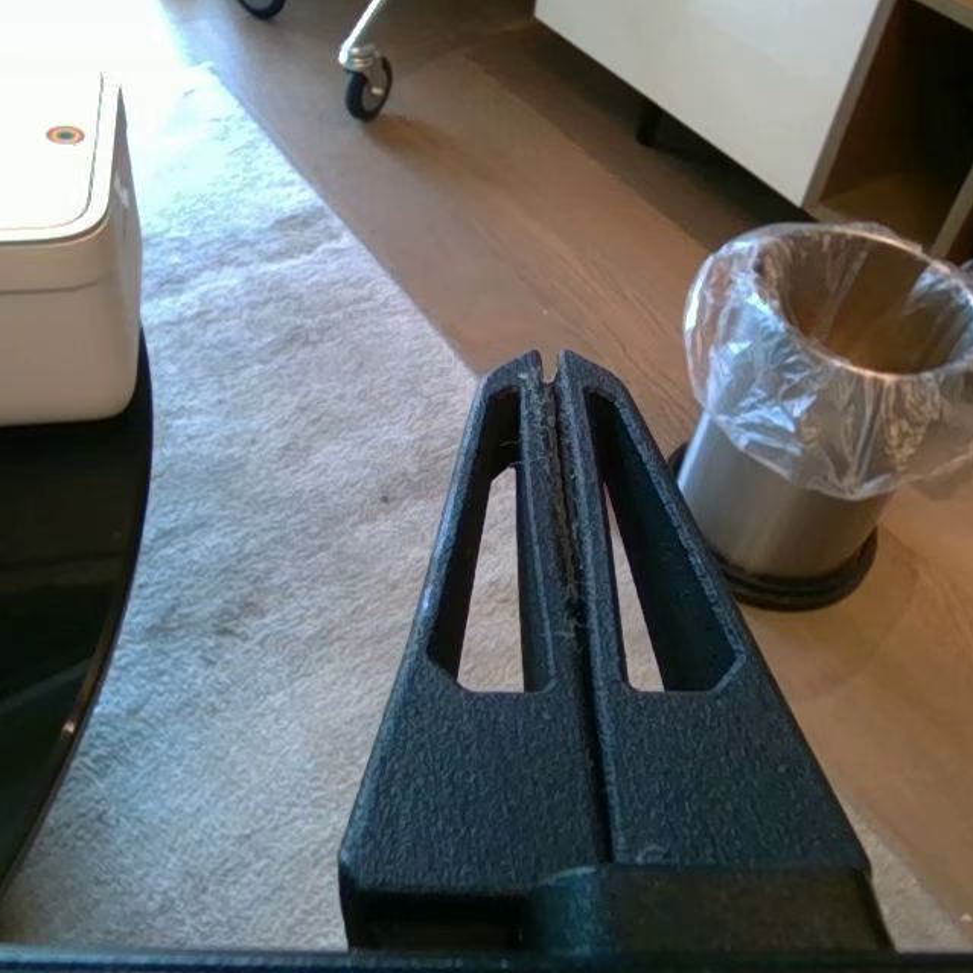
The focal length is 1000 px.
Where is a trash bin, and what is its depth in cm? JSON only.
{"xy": [912, 404], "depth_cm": 75.9}
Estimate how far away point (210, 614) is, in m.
0.94
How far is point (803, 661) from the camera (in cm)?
95.6
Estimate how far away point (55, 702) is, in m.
0.38
